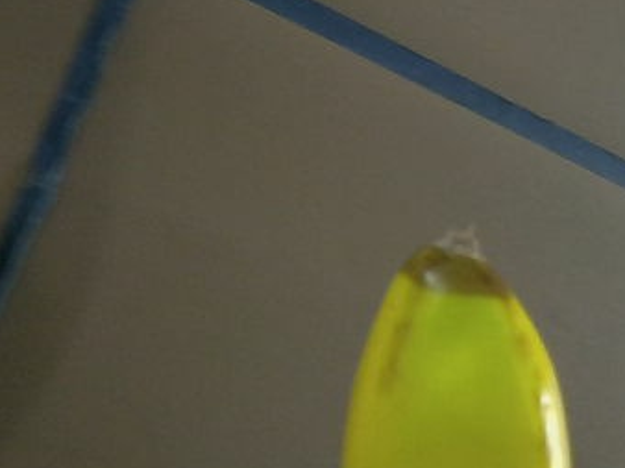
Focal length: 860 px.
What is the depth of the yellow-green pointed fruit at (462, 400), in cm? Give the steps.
Actual size ≈ 3.1 cm
Edges: (352, 400), (561, 400)
Size in the image = 561 − 352 = 209 px
Depth = focal length × actual size ÷ size in the image = 860 × 3.1 ÷ 209 = 12.8 cm
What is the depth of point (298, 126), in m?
0.276
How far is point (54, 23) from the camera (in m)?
0.251
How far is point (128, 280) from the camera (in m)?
0.258
